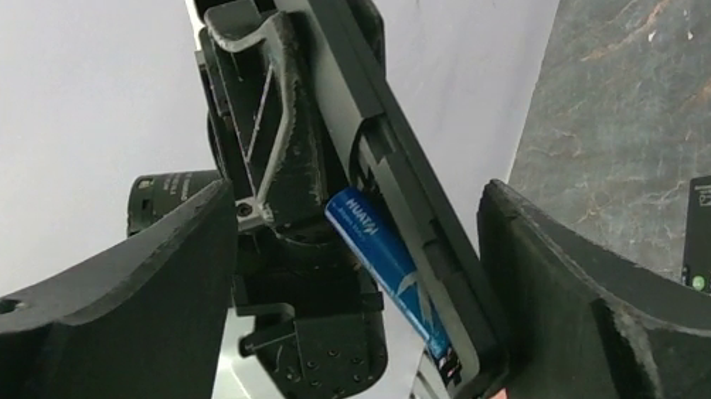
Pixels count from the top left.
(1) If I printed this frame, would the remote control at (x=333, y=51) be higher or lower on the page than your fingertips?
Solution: higher
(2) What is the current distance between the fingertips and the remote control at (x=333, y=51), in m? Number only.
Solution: 0.036
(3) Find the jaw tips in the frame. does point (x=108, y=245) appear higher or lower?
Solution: lower
